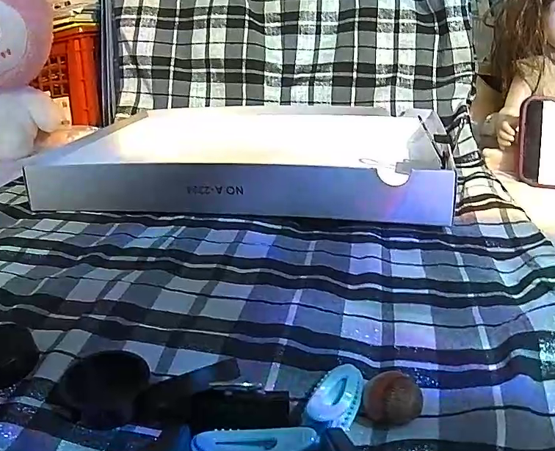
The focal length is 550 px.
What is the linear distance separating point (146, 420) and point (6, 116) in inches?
20.57

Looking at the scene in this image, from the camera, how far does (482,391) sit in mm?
193

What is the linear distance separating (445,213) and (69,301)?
223 millimetres

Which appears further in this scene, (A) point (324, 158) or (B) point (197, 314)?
(A) point (324, 158)

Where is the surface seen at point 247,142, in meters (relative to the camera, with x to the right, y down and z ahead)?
(-0.029, -0.082, 0.538)

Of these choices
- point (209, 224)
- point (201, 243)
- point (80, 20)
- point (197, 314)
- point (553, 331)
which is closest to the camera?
point (553, 331)

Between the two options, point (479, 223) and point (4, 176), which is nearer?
point (479, 223)

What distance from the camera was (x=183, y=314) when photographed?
24.7cm

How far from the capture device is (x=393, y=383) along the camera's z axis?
184 mm

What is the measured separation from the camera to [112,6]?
0.637 m

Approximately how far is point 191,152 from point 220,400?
1.228ft

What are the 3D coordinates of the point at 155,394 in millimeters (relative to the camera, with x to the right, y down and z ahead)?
(-43, 58, 181)

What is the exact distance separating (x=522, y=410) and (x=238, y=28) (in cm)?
50.1

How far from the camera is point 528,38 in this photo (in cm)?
49.0

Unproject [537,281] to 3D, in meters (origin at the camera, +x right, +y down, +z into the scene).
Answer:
(0.133, 0.025, 0.256)

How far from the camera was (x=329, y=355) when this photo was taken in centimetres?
22.0

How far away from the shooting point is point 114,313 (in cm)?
24.8

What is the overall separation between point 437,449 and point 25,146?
0.570 m

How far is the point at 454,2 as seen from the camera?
508 millimetres

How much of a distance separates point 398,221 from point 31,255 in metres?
0.230

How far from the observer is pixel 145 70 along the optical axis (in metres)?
0.599

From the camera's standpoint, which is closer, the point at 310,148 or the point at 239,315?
the point at 239,315

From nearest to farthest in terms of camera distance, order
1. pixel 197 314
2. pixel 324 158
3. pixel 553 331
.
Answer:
pixel 553 331
pixel 197 314
pixel 324 158
